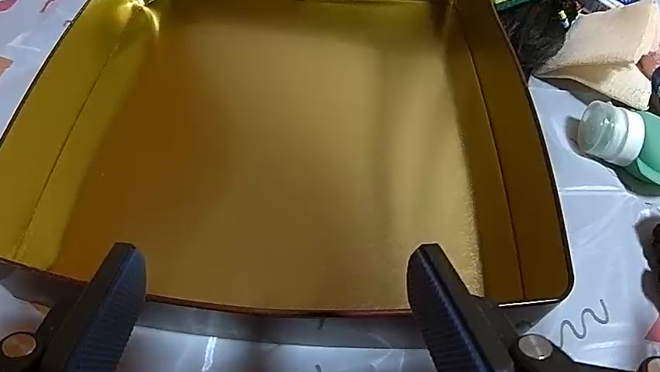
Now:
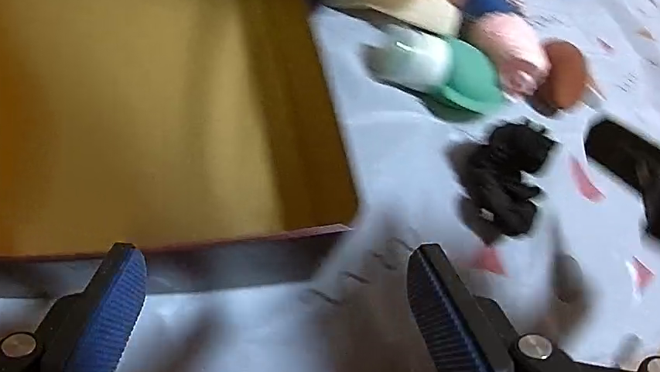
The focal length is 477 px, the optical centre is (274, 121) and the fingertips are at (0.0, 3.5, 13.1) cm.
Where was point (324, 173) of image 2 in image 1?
[534, 247]
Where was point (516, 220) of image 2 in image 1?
out of view
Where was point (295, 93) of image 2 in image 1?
[505, 164]
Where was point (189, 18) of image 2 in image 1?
[397, 80]
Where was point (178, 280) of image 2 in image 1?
[392, 337]
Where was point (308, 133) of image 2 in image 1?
[517, 205]
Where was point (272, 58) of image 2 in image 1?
[482, 127]
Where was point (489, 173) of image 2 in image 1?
out of view
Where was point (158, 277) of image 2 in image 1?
[373, 334]
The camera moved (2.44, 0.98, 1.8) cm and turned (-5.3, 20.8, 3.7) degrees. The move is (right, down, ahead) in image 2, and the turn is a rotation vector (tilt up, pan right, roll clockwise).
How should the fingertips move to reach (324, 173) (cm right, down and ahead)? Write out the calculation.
Same point in image 1: (534, 247)
Lens distortion: too large to triangulate
Depth ≈ 20.9 cm
Right of the camera = (x - centre x) * depth / focal length = (324 - 274) * 20.9 / 477 = 2.2 cm
Down from the camera = (y - centre y) * depth / focal length = (173 - 121) * 20.9 / 477 = 2.3 cm
Offset = (right, down, depth) - fingertips = (2.2, 2.3, 20.9) - (0.0, 3.5, 13.1) = (2.2, -1.2, 7.8) cm
Between the fingers? no
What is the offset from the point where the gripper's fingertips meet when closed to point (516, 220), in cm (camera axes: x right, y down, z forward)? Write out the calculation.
Same point in image 1: out of view, so can't triangulate
Depth ≈ 22.8 cm
Right of the camera ≈ 12.9 cm
Down from the camera ≈ 5.3 cm
Offset = (right, down, depth) - fingertips = (12.9, 5.3, 22.8) - (0.0, 3.5, 13.1) = (12.9, 1.8, 9.7) cm
Between the fingers? no
